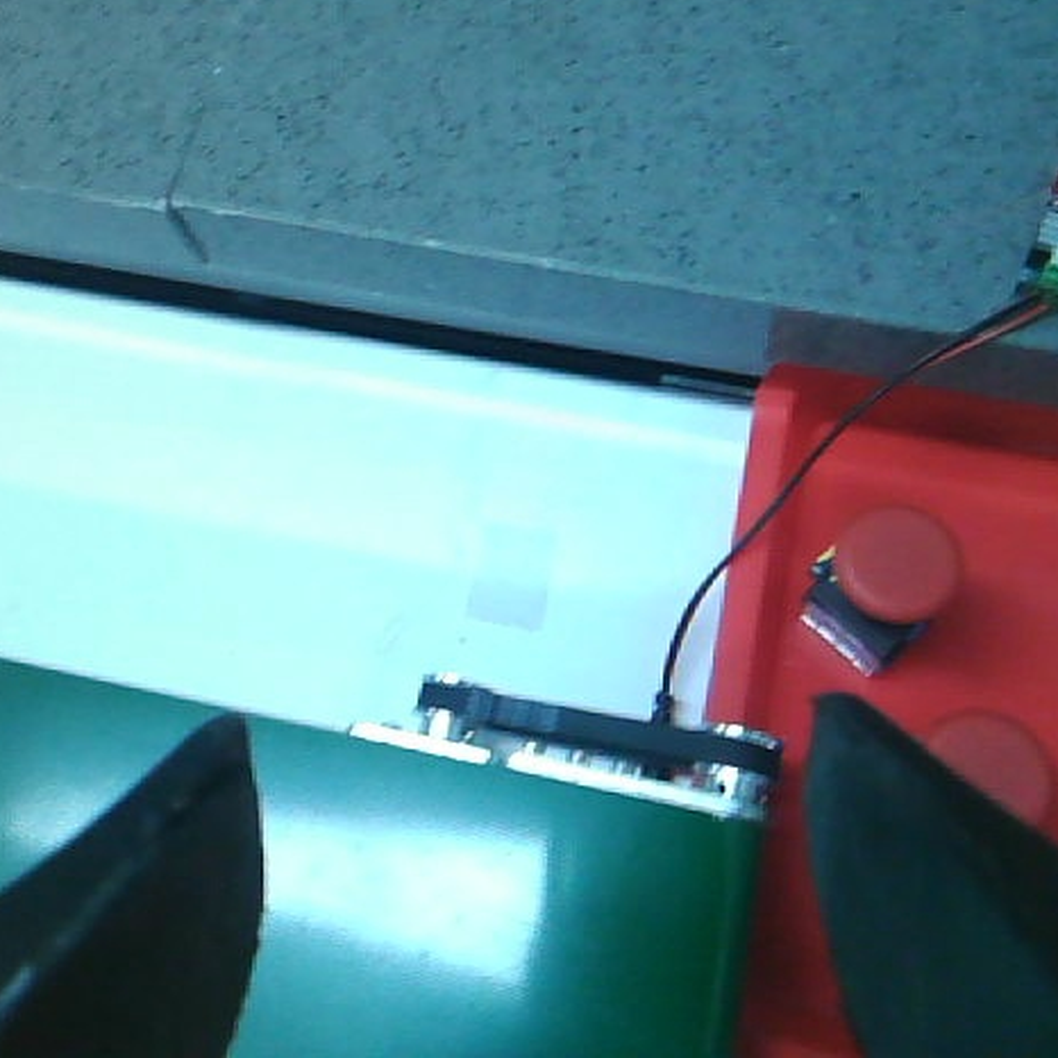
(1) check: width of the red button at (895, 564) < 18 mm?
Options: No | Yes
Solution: No
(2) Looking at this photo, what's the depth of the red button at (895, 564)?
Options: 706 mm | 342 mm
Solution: 342 mm
